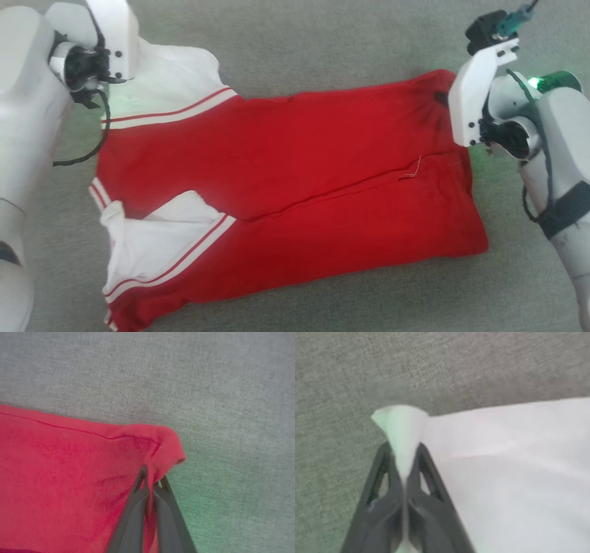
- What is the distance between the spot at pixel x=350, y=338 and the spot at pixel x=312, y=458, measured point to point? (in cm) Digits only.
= 6.0
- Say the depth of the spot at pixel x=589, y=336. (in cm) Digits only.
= 17.6
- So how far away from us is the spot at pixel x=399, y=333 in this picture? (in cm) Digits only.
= 15.7
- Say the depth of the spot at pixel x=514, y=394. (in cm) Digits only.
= 16.7
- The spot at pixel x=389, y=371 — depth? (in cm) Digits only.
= 15.6
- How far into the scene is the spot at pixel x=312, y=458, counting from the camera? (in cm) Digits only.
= 15.0
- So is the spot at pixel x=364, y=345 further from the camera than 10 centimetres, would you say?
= yes
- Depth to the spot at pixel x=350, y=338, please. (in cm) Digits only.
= 15.3
